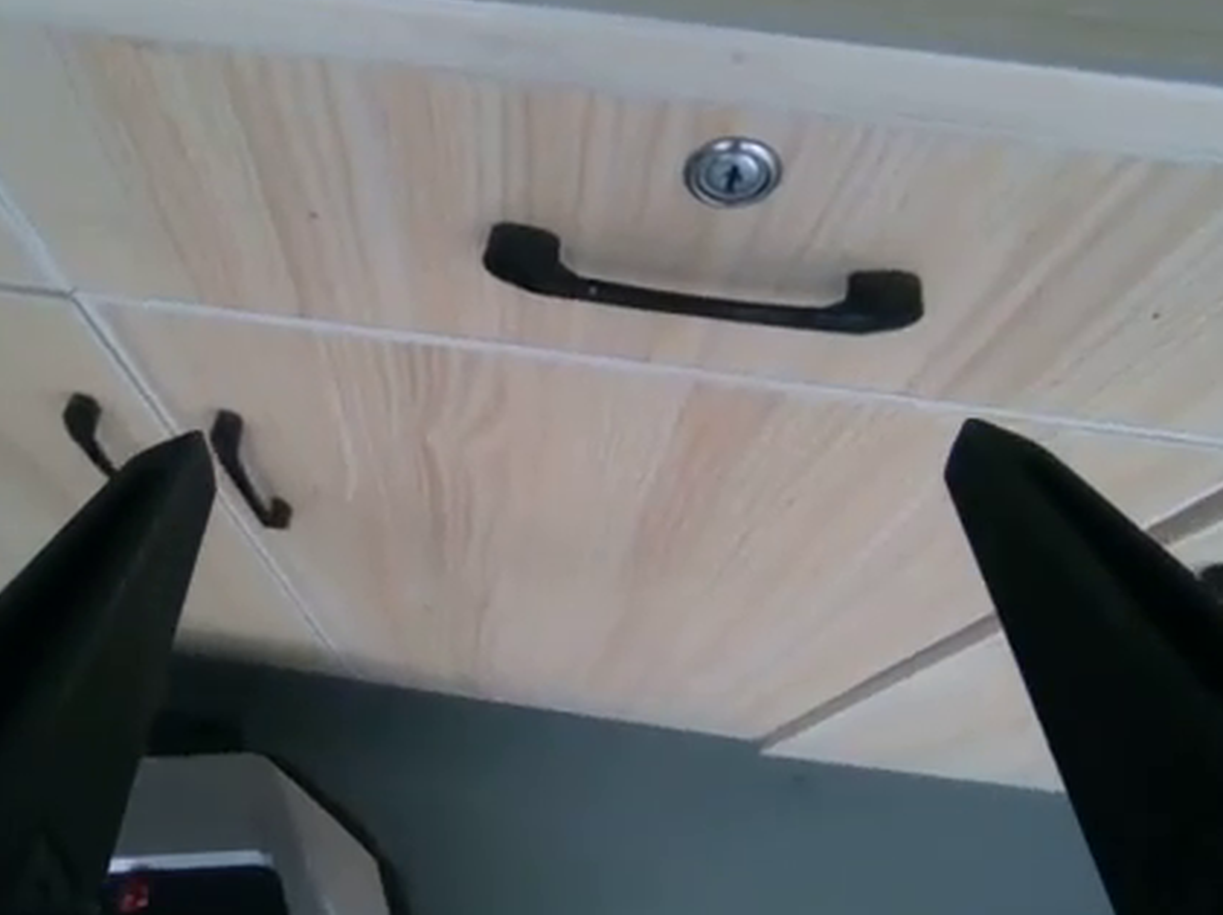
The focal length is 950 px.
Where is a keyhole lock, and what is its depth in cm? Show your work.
Position in the image: (736, 169)
Edges: (687, 171), (779, 171)
Size in pixels = 779 - 687 = 92 px
Physical size ~ 2.4 cm
Distance from the camera = focal length * physical size / size in pixels = 950 * 2.4 / 92 = 24.8 cm
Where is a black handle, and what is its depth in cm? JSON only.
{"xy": [878, 309], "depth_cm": 27.5}
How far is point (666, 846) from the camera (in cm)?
101.8
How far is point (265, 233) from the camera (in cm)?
29.0
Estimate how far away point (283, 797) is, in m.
0.896
